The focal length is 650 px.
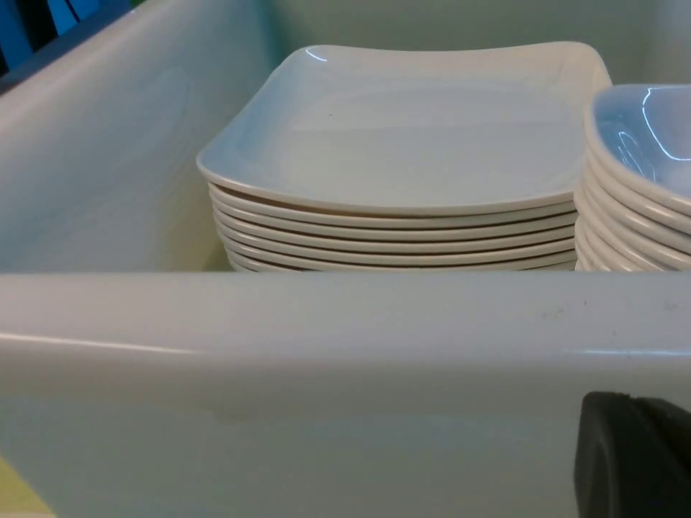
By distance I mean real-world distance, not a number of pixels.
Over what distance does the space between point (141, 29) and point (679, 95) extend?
0.918 feet

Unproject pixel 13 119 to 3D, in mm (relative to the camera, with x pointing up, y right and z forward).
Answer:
(55, -132, 270)

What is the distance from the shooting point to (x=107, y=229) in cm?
31.9

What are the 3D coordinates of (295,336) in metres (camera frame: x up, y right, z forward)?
(-0.017, -0.011, 0.139)

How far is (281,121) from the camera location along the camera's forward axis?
17.20 inches

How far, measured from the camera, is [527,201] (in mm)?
299

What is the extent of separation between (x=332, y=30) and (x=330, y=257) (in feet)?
1.034

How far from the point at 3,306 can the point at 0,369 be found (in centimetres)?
1.4

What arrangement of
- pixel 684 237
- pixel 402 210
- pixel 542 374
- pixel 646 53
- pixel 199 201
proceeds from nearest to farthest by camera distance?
pixel 542 374 < pixel 684 237 < pixel 402 210 < pixel 199 201 < pixel 646 53

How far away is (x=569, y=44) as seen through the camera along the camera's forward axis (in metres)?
0.459

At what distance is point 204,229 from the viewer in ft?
1.387

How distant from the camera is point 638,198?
0.649ft

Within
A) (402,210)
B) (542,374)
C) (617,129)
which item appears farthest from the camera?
(402,210)

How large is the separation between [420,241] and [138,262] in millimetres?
146

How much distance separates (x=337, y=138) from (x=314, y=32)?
204 millimetres

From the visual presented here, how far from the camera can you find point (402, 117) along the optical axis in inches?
17.11

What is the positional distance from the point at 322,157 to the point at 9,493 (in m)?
0.232

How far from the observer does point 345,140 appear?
1.346 feet

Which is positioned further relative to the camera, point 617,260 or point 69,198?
point 69,198

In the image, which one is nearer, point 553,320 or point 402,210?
point 553,320

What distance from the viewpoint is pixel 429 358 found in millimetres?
132

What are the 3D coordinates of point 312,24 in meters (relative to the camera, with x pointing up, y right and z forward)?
(0.205, -0.029, 0.573)

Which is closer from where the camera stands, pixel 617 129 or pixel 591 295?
pixel 591 295
